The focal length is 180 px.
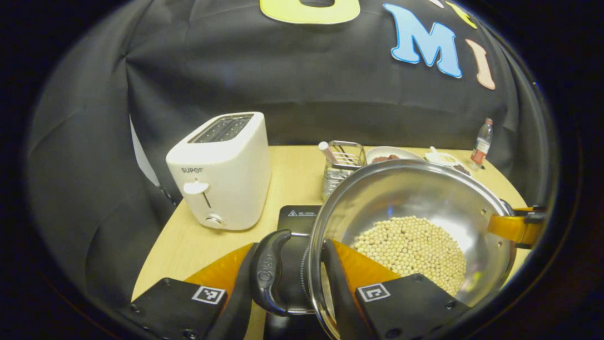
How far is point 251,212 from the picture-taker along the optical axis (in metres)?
0.290

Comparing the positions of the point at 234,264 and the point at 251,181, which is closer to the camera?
the point at 234,264

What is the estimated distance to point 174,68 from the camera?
14.11 inches

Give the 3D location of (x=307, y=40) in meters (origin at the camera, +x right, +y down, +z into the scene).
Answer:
(0.027, -0.409, 0.370)

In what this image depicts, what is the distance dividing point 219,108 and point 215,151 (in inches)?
13.62

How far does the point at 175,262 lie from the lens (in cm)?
22.0

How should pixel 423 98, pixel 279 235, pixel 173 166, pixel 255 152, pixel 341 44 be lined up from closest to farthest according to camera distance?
pixel 279 235
pixel 173 166
pixel 255 152
pixel 341 44
pixel 423 98

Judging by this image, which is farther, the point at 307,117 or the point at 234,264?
the point at 307,117

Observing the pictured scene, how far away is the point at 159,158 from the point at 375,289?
2.591ft

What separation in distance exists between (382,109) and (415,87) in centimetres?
16.9

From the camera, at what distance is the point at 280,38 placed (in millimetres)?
360

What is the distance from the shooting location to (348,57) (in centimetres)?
40.9

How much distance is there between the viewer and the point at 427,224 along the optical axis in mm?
207

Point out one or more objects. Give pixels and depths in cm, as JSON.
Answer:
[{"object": "induction cooktop", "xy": [296, 217], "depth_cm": 26.5}, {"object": "pot", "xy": [421, 225], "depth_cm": 20.7}]

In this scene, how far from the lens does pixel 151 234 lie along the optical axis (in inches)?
16.34

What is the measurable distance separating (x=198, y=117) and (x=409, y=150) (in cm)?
75.3

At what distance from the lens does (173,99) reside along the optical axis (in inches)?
16.77

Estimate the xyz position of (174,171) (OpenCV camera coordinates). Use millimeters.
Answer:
(-188, 4, 214)
